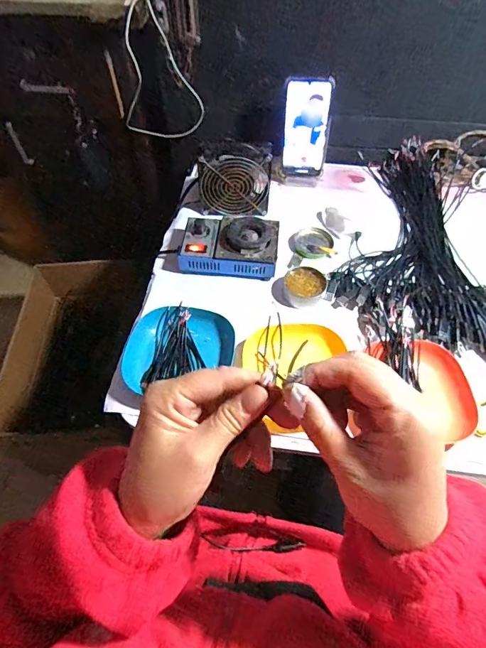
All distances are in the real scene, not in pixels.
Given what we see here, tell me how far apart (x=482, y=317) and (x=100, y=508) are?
53.7 centimetres

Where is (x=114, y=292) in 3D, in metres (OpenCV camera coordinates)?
(-0.346, -0.085, 1.076)

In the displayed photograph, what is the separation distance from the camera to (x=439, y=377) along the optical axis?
0.504 metres

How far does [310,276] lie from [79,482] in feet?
1.452

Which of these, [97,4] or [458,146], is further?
[458,146]

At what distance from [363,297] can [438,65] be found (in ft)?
1.380

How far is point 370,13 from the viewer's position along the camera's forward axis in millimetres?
634

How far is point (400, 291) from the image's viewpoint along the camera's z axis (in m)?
0.589

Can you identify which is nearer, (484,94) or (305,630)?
(305,630)

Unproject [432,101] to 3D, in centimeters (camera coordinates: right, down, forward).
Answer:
(32.8, -38.6, 69.1)

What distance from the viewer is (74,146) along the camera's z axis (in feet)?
2.724

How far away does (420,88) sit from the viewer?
68.6cm

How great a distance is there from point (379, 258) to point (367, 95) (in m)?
0.315

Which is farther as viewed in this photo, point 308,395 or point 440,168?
point 440,168

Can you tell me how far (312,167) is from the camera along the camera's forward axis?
0.734m

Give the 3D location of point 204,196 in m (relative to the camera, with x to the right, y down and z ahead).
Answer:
(-0.065, -0.219, 0.685)

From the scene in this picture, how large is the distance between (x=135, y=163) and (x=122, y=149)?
0.039 meters

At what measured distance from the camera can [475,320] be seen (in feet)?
1.811

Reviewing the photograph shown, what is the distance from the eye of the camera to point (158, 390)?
0.250 m

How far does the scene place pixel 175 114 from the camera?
0.750m

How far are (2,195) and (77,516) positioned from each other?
4.292 ft

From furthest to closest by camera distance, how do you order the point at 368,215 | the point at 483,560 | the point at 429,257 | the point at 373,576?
the point at 368,215, the point at 429,257, the point at 373,576, the point at 483,560

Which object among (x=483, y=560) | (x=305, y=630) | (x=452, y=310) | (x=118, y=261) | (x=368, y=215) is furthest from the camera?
(x=118, y=261)
